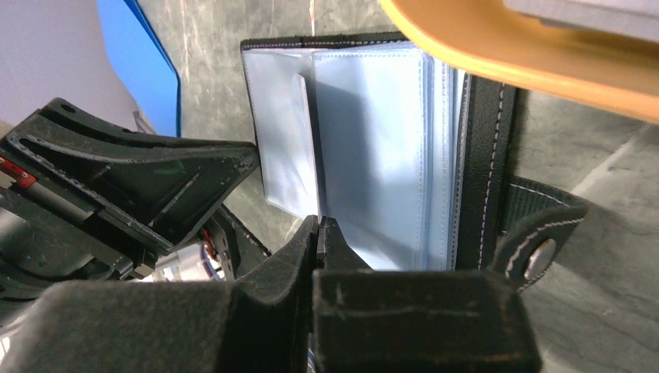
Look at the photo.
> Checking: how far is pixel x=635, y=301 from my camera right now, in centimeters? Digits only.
8.6
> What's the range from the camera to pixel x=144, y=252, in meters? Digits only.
0.200
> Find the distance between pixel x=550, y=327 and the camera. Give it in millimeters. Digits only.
107
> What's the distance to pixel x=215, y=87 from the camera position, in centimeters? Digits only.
26.4
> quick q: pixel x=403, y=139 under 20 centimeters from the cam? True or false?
True.
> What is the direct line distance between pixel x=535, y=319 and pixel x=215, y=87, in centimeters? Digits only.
25.3
